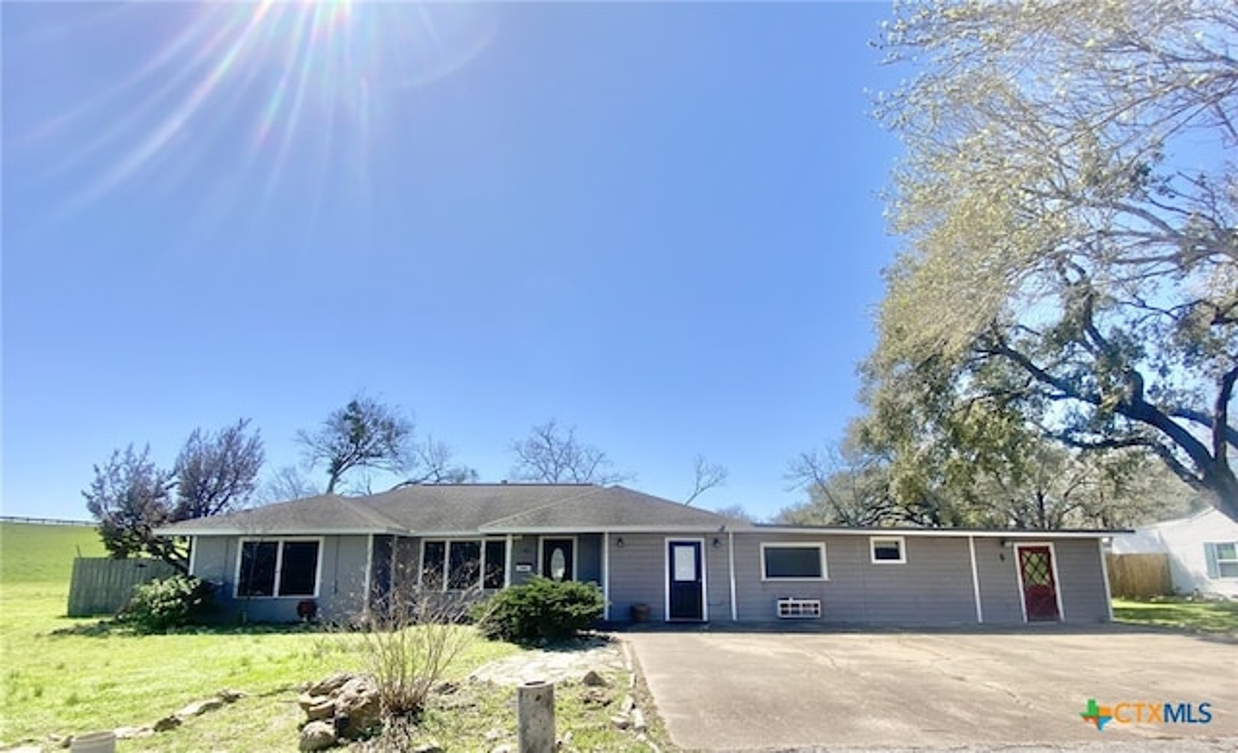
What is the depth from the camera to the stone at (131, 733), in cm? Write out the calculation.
Edges: (113, 733), (154, 730)
Real size parallel to the image plane: about 36.1 cm
Size in the image = sqrt((154 - 113)^2 + (733 - 730)^2) = 41 px
Focal length: about 650 px
Distance = focal length * real size / size in the image = 650 * 36.1 / 41 = 572.3 cm
